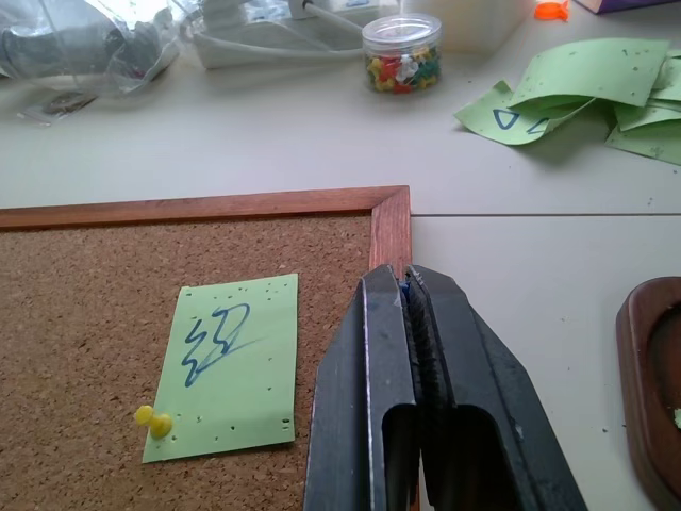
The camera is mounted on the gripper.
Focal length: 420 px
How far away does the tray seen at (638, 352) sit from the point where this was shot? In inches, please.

I'd say 5.3 inches.

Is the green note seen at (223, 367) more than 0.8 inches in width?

Yep

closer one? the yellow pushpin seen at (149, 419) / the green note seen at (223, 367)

The yellow pushpin is in front.

